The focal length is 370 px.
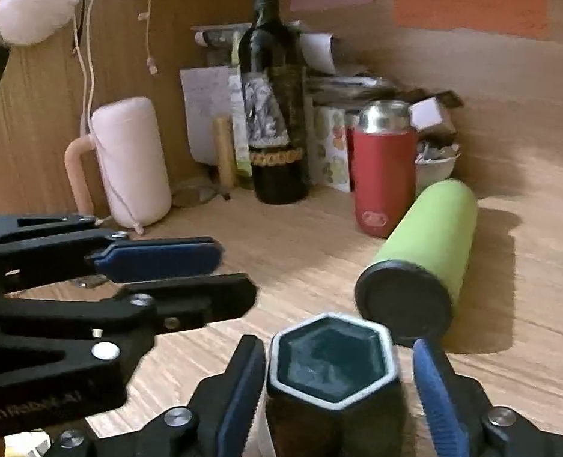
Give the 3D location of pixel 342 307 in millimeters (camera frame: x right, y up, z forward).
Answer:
(46, -60, 275)

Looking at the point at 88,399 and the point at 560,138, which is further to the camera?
the point at 560,138

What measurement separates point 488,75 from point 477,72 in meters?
0.015

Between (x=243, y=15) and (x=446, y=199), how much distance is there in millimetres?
482

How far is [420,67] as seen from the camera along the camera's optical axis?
0.447 meters

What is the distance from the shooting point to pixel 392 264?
0.212 metres

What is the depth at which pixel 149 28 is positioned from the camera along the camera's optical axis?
0.446 metres

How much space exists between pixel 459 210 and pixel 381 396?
0.712 ft

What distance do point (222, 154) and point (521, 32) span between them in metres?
0.427

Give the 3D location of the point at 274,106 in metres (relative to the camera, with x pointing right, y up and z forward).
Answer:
(-0.010, 0.136, 0.401)

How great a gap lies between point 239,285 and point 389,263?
0.110m

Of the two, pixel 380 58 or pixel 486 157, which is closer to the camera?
pixel 486 157

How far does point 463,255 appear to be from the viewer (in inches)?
9.38

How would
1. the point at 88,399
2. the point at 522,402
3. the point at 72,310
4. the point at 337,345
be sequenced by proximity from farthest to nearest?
the point at 522,402 > the point at 337,345 > the point at 72,310 > the point at 88,399

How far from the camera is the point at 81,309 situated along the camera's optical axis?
99 mm

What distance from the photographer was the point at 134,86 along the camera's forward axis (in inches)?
18.14

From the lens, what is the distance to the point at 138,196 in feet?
1.390

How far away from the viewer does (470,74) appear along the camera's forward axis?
15.90 inches

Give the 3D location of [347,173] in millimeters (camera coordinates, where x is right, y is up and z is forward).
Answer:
(82, 69, 460)

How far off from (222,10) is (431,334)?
0.560 meters

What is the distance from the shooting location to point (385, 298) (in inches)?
8.76

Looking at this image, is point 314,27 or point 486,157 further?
point 314,27

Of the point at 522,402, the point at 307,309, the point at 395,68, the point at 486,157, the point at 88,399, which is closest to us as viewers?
the point at 88,399
